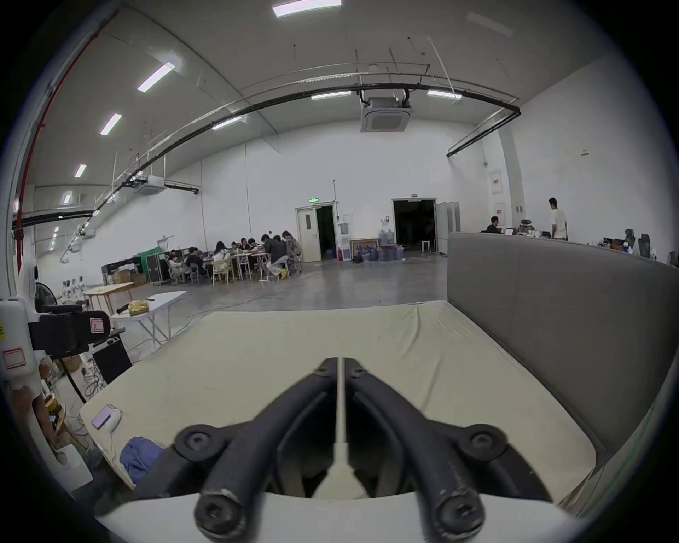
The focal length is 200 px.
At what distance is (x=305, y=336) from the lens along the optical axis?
1.106m

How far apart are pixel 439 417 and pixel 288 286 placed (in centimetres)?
416.9

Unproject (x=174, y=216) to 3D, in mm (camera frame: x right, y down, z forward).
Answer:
(-7913, -2632, 7290)

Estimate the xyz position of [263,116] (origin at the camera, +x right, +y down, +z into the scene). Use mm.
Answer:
(-2548, -5222, 5128)

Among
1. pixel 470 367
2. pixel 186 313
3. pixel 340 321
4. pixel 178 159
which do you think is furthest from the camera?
pixel 178 159

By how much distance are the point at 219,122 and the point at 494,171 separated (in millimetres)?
8710

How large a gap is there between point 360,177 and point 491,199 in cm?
522.7

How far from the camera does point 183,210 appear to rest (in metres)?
7.236

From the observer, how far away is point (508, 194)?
4.992m

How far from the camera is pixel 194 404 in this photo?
1.751ft

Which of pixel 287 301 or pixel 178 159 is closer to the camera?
pixel 287 301

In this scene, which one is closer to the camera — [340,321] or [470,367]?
[470,367]

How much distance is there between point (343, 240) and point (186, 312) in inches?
210.67

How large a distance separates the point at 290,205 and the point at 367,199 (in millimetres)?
2818

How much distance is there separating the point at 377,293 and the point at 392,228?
163.51 inches

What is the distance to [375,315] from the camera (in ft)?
4.263

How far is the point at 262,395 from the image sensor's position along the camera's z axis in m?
0.640

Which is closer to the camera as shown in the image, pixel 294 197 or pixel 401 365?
pixel 401 365

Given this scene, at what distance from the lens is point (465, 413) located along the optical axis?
443mm

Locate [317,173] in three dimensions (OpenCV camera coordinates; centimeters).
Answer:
(-79.0, -357.4, 675.8)

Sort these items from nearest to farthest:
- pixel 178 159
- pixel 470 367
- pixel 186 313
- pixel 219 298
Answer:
pixel 470 367 → pixel 186 313 → pixel 219 298 → pixel 178 159

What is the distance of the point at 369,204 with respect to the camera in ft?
22.383

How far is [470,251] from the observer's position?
0.988 m
